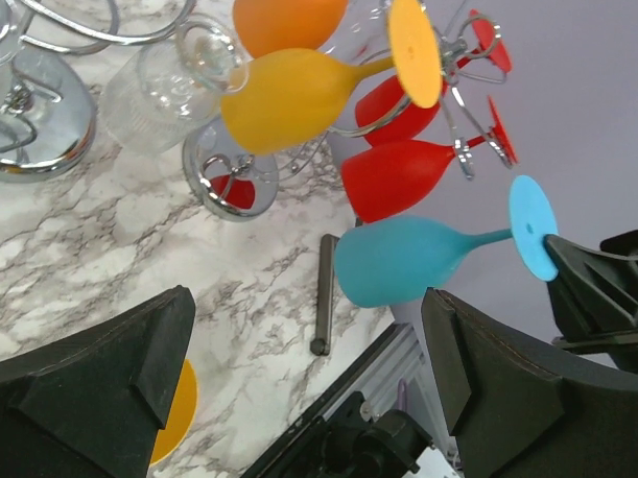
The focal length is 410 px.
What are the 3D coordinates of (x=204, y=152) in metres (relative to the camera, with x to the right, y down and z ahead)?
(-0.147, -0.110, 0.529)

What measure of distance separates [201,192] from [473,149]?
1.373ft

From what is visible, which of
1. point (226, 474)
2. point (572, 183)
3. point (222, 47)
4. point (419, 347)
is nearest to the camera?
point (222, 47)

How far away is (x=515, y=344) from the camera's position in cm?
9.0

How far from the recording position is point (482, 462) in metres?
0.097

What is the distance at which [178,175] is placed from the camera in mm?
514

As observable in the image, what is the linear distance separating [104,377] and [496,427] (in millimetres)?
89

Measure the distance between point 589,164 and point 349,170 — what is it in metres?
0.344

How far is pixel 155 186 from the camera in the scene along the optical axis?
48.8 centimetres

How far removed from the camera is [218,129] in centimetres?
55.0

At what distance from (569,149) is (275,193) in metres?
0.418

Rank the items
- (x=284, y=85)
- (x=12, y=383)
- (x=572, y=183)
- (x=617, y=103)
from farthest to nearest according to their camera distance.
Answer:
(x=572, y=183) > (x=617, y=103) > (x=284, y=85) > (x=12, y=383)

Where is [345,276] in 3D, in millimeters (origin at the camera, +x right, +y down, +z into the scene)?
(24, 34, 374)

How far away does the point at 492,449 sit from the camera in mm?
91

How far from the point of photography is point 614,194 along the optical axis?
1.774 ft

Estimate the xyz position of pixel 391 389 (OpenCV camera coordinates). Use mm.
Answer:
(131, 274, 733)

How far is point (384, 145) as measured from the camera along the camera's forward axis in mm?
473

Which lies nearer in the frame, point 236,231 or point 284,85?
point 284,85

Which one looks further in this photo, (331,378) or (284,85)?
(331,378)

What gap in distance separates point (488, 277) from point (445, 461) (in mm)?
312

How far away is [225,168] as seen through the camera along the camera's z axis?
1.785 feet

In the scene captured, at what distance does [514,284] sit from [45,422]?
2.281 feet

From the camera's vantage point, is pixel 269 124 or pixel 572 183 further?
pixel 572 183
